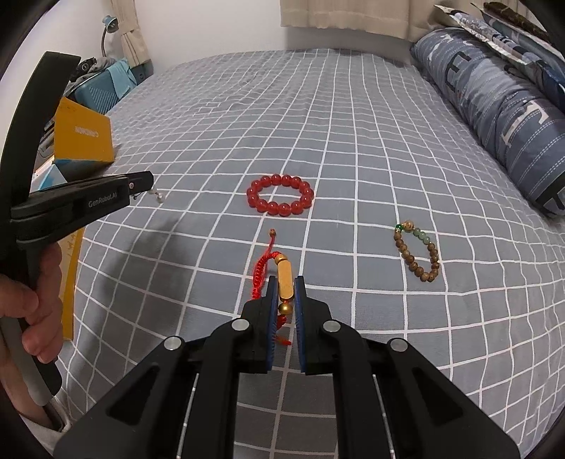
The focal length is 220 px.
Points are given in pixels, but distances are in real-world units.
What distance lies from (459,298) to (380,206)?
0.14m

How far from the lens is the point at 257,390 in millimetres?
131

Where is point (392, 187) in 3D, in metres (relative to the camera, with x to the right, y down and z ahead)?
(0.135, -0.055, 0.258)

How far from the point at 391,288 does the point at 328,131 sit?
0.30 meters

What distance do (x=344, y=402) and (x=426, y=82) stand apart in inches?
38.30

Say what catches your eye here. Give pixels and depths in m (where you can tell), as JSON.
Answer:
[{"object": "red string bracelet", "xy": [263, 270]}, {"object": "gold bar", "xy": [284, 279], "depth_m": 0.126}]

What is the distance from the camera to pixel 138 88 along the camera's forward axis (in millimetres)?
747

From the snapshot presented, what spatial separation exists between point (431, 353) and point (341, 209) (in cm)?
17.7

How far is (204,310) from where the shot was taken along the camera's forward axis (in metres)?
0.17

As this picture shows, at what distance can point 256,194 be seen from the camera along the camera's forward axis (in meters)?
0.25

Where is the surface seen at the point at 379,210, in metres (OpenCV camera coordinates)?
(0.103, -0.021, 0.232)

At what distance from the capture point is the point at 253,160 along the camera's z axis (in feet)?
1.00

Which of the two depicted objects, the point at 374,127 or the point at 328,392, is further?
the point at 374,127

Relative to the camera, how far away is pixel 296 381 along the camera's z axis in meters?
0.14

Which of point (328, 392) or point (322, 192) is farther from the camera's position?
point (322, 192)

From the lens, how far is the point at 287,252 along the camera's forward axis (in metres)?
0.20

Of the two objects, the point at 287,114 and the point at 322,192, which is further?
the point at 287,114

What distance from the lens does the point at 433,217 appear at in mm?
221
